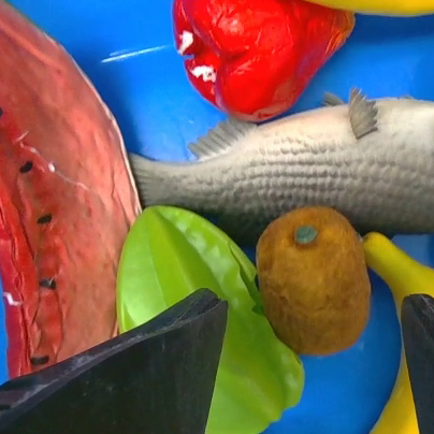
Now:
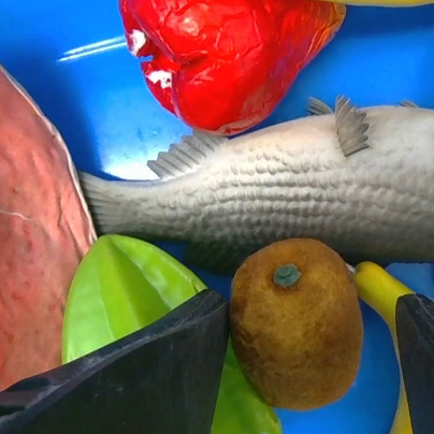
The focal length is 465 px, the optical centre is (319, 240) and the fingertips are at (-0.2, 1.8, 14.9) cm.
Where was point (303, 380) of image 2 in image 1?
[325, 321]
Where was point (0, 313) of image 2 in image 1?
[67, 265]
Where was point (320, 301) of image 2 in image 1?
[335, 253]
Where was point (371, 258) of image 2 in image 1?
[378, 229]
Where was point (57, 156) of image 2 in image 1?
[112, 137]
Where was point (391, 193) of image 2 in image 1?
[395, 170]
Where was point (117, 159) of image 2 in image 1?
[159, 144]
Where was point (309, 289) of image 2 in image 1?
[325, 244]
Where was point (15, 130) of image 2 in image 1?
[82, 113]
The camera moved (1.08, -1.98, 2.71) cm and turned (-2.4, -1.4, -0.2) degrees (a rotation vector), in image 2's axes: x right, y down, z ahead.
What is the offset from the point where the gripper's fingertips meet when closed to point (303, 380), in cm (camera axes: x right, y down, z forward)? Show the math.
Same point in image 1: (325, 321)
Lens distortion: small
Without the rotation = (325, 321) rotated by (2.4, 1.4, 0.2) degrees = (336, 301)
Shift in y = 301 - 380 = -79 px
Pixels from centre = 301 - 240 = 61 px
Depth = (focal length * move down - pixels from centre * move ahead) / shift = (465 * (-1.98) - 61 * 2.71) / (-79) = (-920.7 - 165.31) / (-79) = -1086.01 / (-79) = 13.7 cm
Right of the camera = (x - centre x) * depth / focal length = (303 - 319) * 13.7 / 465 = -0.5 cm
Down from the camera = (y - centre y) * depth / focal length = (380 - 240) * 13.7 / 465 = 4.1 cm
From the fingertips = (right, down, depth) - fingertips = (-0.5, 4.1, 13.7) - (-0.2, 1.8, 14.9) = (-0.3, 2.3, -1.2) cm
Between the fingers? maybe
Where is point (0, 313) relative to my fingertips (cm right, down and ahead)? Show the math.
Same point in image 1: (67, 265)
Lens distortion: small
Without the rotation = (67, 265) rotated by (2.4, 1.4, 0.2) degrees = (82, 244)
Shift in x = 82 - 0 = 82 px
Pixels from centre = 82 - 319 = -237 px
Depth = (focal length * move right - pixels from centre * move ahead) / shift = (465 * 1.08 - (-237) * 2.71) / 82 = (502.2 - (-642.27)) / 82 = 1144.47 / 82 = 14.0 cm
Right of the camera ≈ -9.8 cm
Down from the camera ≈ 2.2 cm
From the fingertips = (right, down, depth) - fingertips = (-9.8, 2.2, 14.0) - (-0.2, 1.8, 14.9) = (-9.6, 0.4, -0.9) cm
Between the fingers? no
